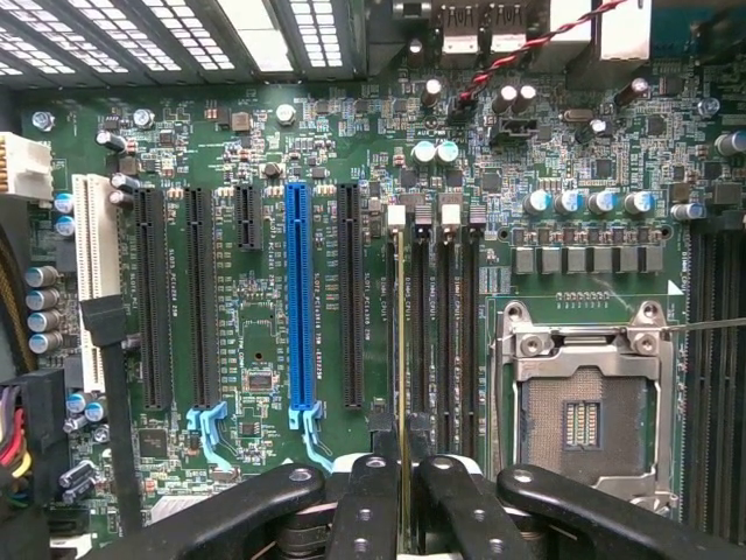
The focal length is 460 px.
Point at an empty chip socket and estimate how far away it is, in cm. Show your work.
Position in the image: (582, 403)
Edges: (497, 400), (674, 400)
Size in the image = 674 - 497 = 177 px
Physical size: about 7.5 cm
Depth = focal length * physical size / size in the image = 460 * 7.5 / 177 = 19.5 cm
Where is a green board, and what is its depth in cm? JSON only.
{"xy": [258, 386], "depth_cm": 19.5}
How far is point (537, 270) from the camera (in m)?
0.187
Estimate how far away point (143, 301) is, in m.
0.188
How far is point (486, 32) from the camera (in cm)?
17.3
